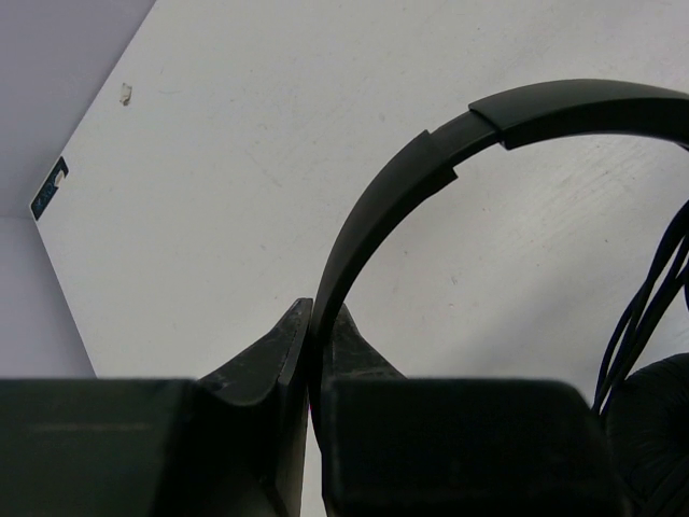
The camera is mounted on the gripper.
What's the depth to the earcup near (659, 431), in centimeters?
14.6
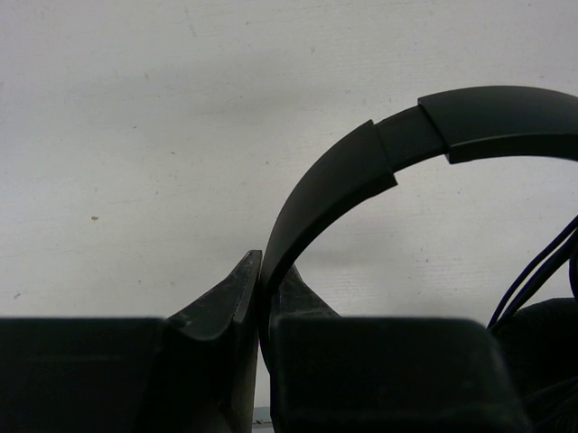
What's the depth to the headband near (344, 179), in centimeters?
8.6
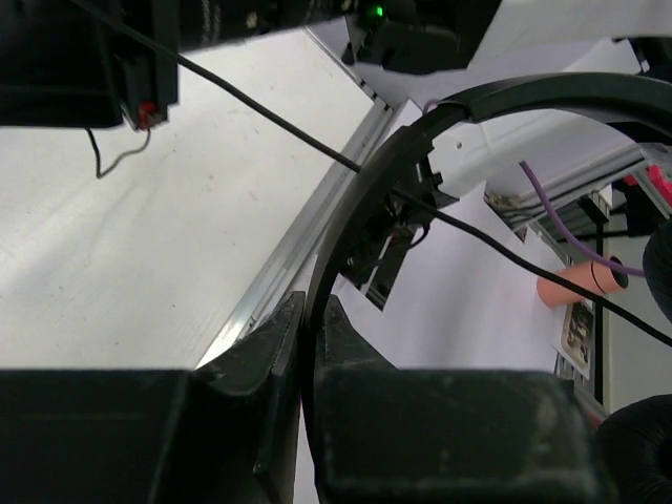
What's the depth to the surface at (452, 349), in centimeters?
60.3
